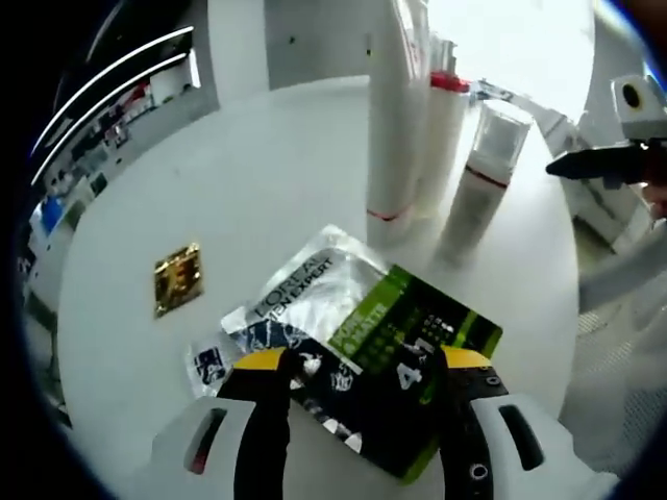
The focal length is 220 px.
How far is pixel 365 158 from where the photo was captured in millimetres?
266

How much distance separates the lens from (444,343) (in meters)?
0.121

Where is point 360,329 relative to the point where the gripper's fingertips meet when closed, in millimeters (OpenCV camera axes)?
(6, -6, 4)

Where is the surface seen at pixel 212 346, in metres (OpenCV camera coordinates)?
(-0.099, 0.063, 0.121)

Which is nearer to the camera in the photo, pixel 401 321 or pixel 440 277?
pixel 401 321

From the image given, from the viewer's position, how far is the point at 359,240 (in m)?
0.178

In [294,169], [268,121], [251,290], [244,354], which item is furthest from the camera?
[268,121]

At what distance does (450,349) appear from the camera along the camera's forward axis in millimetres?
99

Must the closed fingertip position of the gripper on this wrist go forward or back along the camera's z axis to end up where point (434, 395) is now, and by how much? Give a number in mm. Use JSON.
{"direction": "back", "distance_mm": 23}

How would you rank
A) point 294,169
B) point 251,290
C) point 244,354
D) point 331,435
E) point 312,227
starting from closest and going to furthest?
point 331,435 < point 244,354 < point 251,290 < point 312,227 < point 294,169

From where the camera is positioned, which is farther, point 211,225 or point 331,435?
point 211,225

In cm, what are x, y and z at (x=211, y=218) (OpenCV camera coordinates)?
(-15.6, -4.1, 20.2)

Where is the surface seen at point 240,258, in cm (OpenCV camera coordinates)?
(-9.5, 0.2, 16.8)

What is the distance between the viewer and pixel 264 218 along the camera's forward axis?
197 millimetres

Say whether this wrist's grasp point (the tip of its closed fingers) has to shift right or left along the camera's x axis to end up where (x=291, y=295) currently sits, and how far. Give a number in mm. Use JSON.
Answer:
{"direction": "left", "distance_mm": 40}

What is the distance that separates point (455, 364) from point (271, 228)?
17.5cm

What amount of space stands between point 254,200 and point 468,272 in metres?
0.217

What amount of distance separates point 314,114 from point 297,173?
280mm

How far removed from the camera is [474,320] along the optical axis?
0.424ft

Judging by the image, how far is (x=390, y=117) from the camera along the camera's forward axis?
0.095 meters

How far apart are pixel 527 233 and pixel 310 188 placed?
245 mm

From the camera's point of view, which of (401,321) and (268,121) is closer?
(401,321)

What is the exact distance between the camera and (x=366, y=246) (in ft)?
0.569

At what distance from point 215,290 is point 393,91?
0.179 metres

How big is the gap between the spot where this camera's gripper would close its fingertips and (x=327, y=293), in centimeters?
3.6

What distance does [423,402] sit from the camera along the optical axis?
10.0cm

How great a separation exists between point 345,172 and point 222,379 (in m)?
0.236
